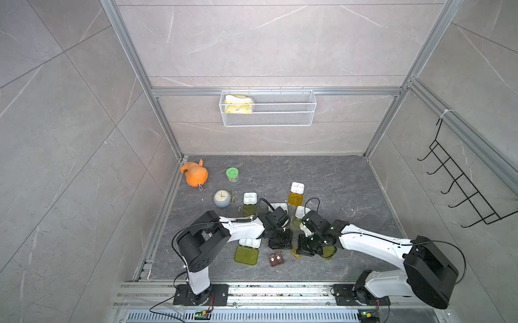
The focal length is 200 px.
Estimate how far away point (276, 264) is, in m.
0.818
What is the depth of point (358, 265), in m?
0.828
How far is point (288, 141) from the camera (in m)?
1.202
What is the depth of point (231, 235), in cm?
48.6
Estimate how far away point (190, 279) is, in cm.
57.4
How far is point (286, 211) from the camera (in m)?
0.722
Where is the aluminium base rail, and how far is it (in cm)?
(319, 298), 74.7 cm
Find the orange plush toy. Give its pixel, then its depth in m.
(196, 174), 1.030 m
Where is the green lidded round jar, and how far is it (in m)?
(232, 173), 1.078 m
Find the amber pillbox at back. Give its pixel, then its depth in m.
(295, 197), 1.040 m
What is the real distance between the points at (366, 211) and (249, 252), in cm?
61.4
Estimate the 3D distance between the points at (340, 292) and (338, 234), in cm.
32.0
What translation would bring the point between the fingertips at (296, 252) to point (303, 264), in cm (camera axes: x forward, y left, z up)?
0.1, -3.1, -5.2
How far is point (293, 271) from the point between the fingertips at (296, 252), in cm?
7.4
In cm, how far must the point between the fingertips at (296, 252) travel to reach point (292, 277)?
9.6
